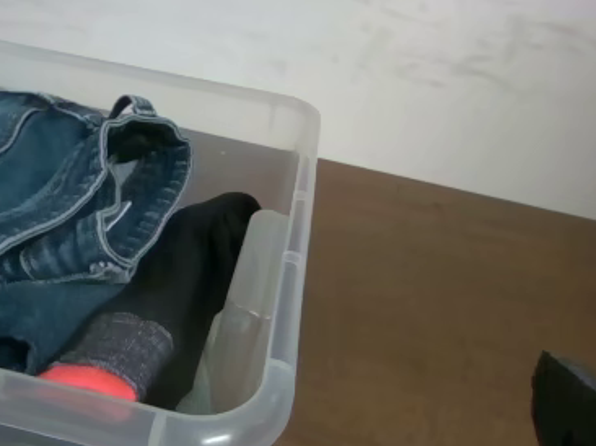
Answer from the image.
Input: Find the depth of the cloth near (142, 339). [cm] A rough figure will do. Return JSON.
Output: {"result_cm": 21}
Input: vertical offset of the container near (77, 441) from the tool axis in the gripper's frame in cm? A rough figure will do. Return JSON. Positive means down.
Output: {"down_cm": 4}
Input: How far does the arm still need to advance before the fingertips are even with the container near (77, 441) in cm? A rough figure will do. Return JSON.
Output: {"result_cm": 2}
Input: How should I move, left or right, to get my gripper in line with the container near (77, 441)? Return JSON.
Output: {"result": "left"}
Input: The cloth near (142, 339) on the left side of the tool? Return JSON.
Output: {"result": true}
